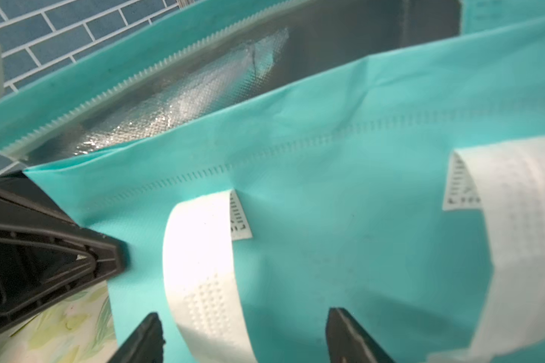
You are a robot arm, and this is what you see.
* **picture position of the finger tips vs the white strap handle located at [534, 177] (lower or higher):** lower
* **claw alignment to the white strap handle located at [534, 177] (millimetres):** right: 76, up: 58
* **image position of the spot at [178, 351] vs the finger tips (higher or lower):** lower
